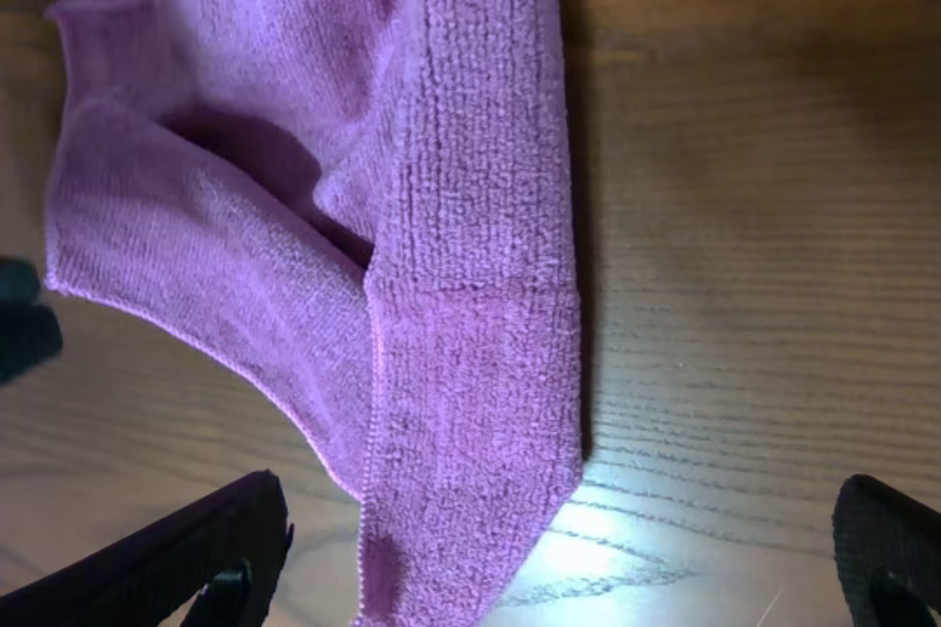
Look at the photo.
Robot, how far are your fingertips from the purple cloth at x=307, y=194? 0.171 m
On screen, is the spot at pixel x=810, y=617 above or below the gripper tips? below
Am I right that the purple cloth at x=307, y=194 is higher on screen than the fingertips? yes
